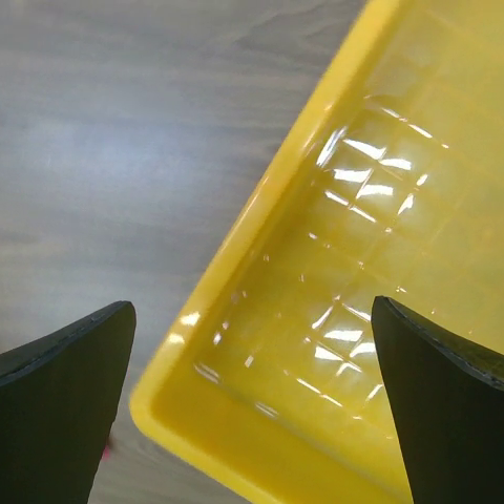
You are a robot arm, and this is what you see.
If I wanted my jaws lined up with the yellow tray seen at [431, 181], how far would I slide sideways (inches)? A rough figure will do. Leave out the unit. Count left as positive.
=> -4
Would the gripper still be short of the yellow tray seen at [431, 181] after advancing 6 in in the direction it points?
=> No
